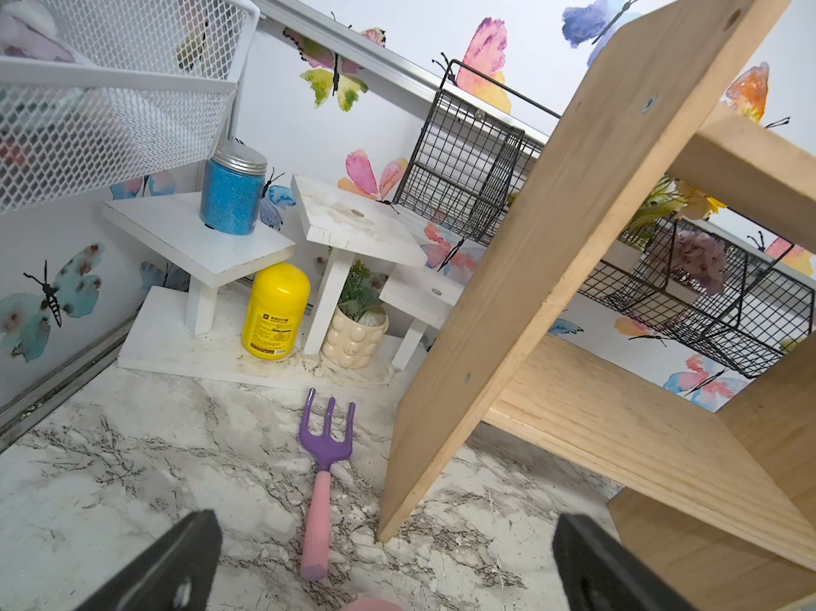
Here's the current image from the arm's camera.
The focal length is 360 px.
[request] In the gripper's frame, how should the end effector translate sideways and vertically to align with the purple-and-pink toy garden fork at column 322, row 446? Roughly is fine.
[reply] Left by 8 cm / down by 24 cm.
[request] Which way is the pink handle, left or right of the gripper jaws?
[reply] Left.
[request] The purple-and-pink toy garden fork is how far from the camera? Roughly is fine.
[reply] ~45 cm.
